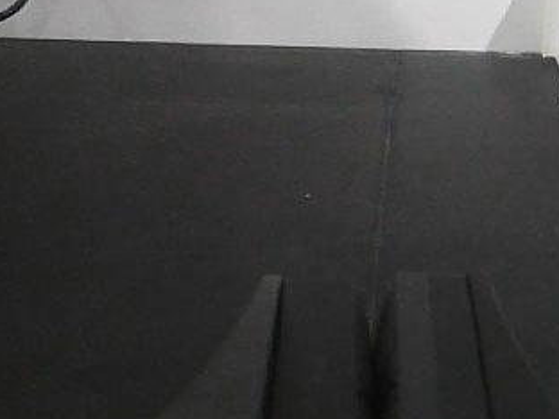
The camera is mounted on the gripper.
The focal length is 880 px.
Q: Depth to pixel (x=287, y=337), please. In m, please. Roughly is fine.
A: 0.10 m from the camera.
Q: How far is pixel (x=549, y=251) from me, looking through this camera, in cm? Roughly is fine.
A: 51 cm, roughly.
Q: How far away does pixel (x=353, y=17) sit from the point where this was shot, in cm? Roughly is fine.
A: Depth: 87 cm.
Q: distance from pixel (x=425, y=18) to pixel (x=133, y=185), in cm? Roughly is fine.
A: Roughly 39 cm.
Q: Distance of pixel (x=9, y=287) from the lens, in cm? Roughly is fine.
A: Pixel (x=9, y=287) sits about 49 cm away.
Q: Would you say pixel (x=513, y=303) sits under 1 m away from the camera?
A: Yes
